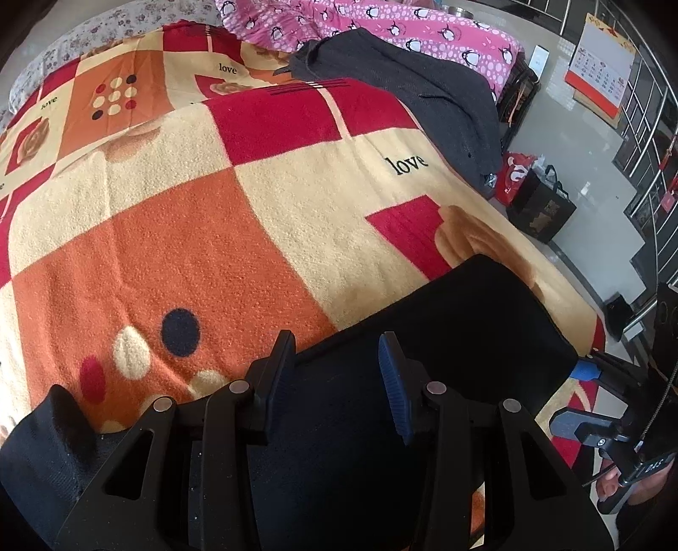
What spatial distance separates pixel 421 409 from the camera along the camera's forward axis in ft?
0.23

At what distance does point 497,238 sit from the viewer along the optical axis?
234 mm

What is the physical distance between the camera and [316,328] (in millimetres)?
156

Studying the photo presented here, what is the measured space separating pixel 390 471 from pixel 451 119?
1.921 ft

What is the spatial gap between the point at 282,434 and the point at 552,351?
0.18 m

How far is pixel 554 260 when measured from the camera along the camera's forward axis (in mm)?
1197

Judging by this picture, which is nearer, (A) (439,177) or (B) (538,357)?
(B) (538,357)

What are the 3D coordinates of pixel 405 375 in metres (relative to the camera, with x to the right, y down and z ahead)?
(0.025, 0.035, 0.085)

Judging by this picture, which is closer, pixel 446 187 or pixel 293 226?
pixel 293 226

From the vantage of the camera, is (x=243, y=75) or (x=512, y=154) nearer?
(x=243, y=75)

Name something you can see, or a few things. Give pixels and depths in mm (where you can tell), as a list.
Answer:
- dark grey jacket [423,93]: 417 mm
- black pants [444,338]: 143 mm
- pink penguin quilt [402,34]

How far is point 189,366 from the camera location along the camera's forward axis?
0.13 m

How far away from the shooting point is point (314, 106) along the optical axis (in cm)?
24.6

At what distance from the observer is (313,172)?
0.23 m

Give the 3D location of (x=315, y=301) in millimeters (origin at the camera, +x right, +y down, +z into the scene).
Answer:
(-13, 15, 167)

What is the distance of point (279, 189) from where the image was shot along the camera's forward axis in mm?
217

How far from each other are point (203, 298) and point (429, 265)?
16.8 centimetres

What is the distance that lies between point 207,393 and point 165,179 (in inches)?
6.80
